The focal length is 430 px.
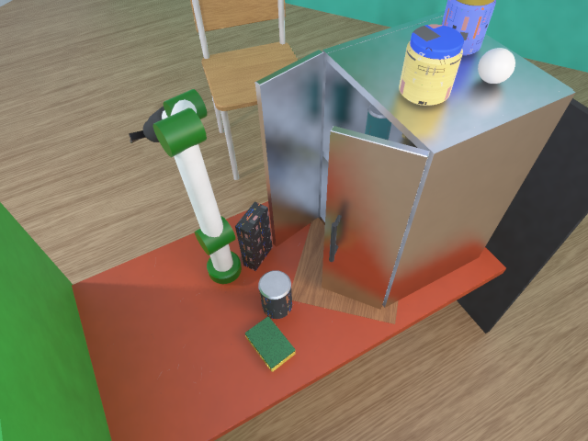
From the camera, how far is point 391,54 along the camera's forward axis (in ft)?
2.62

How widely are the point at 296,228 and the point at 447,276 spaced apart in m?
0.41

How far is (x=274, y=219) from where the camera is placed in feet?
3.47

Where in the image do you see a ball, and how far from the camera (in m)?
[496, 65], 0.695 m

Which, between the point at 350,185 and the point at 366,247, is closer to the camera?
the point at 350,185

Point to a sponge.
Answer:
(270,344)

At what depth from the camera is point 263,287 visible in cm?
95.8

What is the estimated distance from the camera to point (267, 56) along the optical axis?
6.698ft

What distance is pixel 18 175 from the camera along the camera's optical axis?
2238 millimetres

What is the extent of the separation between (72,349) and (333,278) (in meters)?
0.58

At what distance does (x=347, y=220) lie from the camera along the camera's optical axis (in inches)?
32.48

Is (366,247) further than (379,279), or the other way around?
(379,279)

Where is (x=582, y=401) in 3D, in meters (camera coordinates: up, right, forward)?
(-0.632, 1.012, 1.496)

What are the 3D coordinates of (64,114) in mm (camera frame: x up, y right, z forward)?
(631, -1364, 2543)

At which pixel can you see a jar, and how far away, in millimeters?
[431, 64], 641 millimeters

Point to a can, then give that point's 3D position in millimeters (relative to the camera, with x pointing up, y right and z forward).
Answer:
[276, 294], at (-164, -40, 946)

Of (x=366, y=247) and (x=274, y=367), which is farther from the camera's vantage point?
(x=274, y=367)

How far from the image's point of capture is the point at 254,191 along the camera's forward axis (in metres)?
2.13

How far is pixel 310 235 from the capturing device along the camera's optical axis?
1.18 meters

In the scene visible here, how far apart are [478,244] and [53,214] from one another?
1916 mm

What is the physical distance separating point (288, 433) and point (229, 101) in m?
1.32
